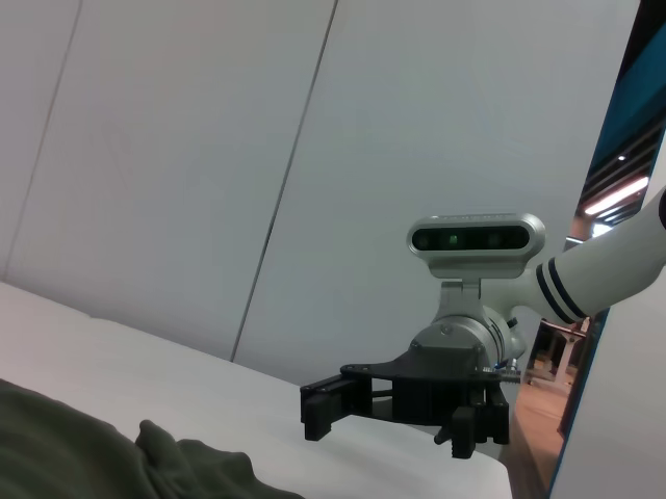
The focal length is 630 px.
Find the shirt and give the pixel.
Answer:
(104,464)

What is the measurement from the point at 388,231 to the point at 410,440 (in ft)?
0.89

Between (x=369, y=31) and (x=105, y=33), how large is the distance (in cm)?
39.1

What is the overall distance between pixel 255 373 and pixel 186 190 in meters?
0.28

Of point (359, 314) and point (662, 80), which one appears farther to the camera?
point (662, 80)

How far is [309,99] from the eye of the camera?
0.87 m

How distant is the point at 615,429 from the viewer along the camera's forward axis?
202.3cm

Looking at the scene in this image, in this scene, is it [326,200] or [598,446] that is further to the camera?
[598,446]

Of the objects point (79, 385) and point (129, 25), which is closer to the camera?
point (79, 385)

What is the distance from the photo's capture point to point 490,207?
2.723ft

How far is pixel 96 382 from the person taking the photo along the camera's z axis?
0.63m

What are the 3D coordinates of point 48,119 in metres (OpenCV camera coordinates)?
(-0.415, -0.203, 0.958)

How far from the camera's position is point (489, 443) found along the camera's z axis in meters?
0.84

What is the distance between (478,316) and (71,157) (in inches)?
27.20

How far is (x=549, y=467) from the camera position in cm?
238.7

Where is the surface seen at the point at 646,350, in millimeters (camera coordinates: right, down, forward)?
(1002, 304, 2004)

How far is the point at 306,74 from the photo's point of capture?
87.5 centimetres

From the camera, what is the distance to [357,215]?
0.86 meters
